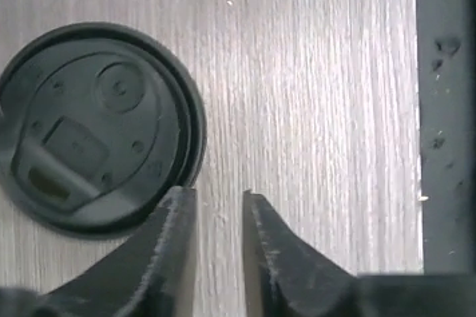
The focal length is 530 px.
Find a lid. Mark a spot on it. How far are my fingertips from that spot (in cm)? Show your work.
Where the fingertips would meet: pixel (218, 203), depth ≈ 14.9 cm
Lid: pixel (99, 133), depth ≈ 19.9 cm
Forward = object depth − fingertip depth = 19.9 − 14.9 = 5.0 cm
Right of the fingertips ≈ -4.6 cm
Down from the fingertips ≈ -2.1 cm
Straight-line distance = √(forward² + right² + down²) = √(5.0² + (-4.6)² + (-2.1)²) = 7.1 cm
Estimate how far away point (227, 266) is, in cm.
30.2
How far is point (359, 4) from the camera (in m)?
0.303
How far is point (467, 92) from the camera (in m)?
0.315
